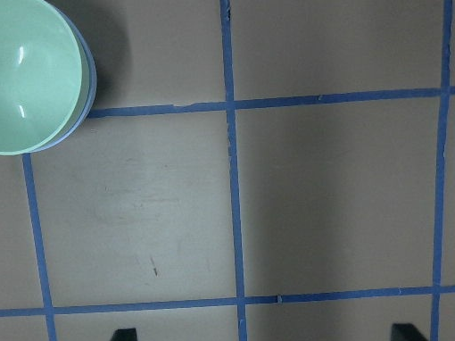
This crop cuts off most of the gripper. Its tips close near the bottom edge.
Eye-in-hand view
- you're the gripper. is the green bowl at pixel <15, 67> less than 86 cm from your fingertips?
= Yes
